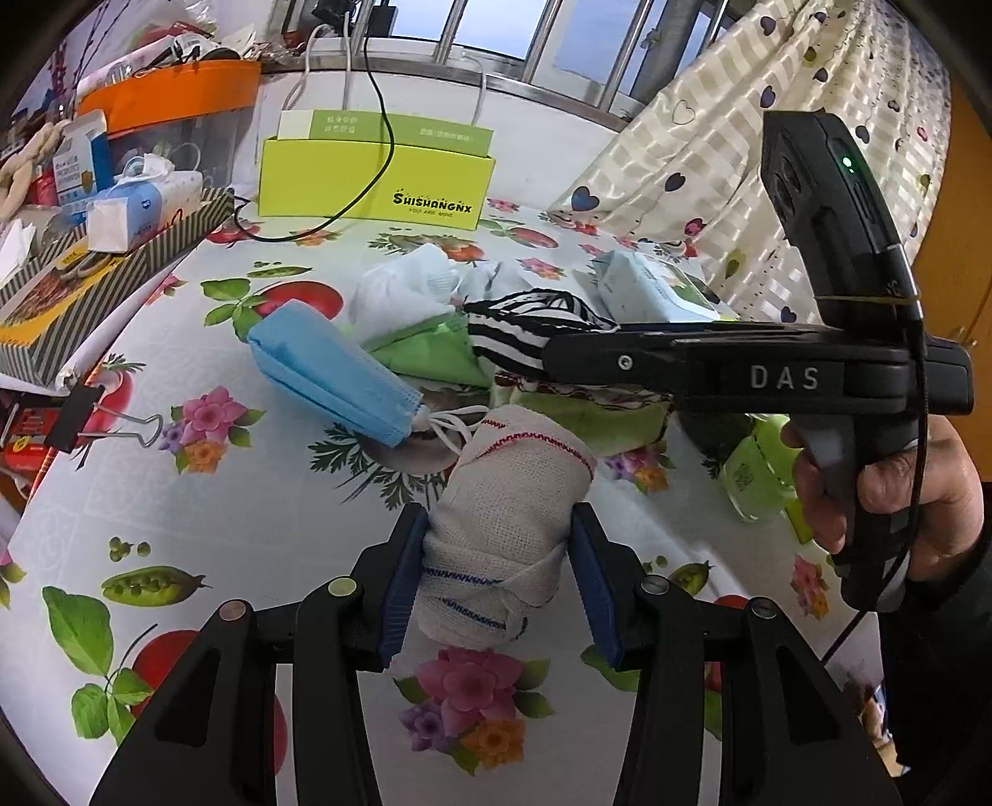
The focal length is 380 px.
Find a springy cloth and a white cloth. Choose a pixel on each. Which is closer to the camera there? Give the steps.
Springy cloth: pixel (501, 519), depth ≈ 10.3 cm
White cloth: pixel (404, 292), depth ≈ 20.0 cm
Compare the depths: 10.3 < 20.0
Closer: springy cloth
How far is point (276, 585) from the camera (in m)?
0.119
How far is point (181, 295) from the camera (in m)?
0.212
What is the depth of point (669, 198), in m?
0.544
